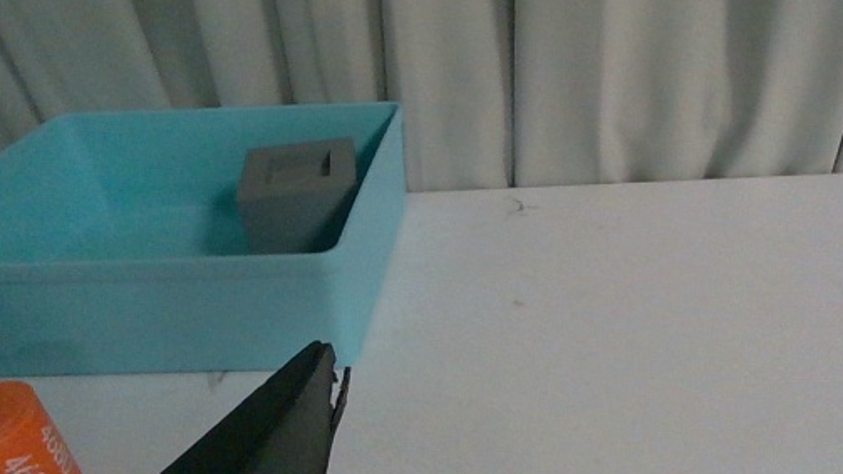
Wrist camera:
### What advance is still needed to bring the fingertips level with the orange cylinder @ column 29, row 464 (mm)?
Approximately 144 millimeters

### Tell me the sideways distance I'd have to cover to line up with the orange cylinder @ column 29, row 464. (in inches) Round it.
Left by 10 inches

